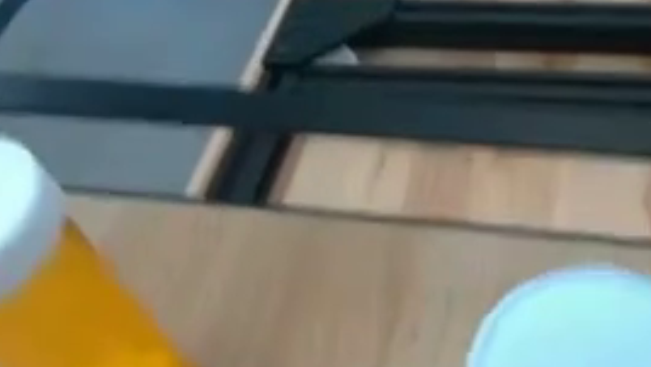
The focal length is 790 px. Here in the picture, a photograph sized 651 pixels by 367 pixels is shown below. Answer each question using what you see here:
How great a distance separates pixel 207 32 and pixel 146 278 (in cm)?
184.7

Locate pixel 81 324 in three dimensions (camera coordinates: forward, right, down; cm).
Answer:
(12.7, -3.6, 2.2)

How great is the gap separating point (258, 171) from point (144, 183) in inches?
52.08

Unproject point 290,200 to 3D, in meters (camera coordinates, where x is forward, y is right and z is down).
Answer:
(0.387, -0.015, 0.009)

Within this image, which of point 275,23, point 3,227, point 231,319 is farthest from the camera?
point 275,23

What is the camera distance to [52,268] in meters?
0.116

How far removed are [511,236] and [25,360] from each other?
0.295 ft

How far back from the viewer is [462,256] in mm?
160

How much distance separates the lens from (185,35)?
1.989 m

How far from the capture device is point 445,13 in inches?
16.74

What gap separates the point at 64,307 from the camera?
122 millimetres

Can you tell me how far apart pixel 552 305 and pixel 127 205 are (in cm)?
13.6

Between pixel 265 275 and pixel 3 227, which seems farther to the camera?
pixel 265 275

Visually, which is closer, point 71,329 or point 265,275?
point 71,329

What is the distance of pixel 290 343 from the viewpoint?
6.17 inches

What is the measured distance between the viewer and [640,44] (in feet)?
1.248

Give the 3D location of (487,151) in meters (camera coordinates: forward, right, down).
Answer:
(0.376, 0.077, -0.016)

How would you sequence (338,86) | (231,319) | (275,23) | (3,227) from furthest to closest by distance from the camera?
(275,23) → (338,86) → (231,319) → (3,227)

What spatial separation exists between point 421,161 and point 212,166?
0.323 feet

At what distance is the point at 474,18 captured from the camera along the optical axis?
16.39 inches

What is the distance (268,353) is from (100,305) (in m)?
0.038

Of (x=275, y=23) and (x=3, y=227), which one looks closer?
(x=3, y=227)

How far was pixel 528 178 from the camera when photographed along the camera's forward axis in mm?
361
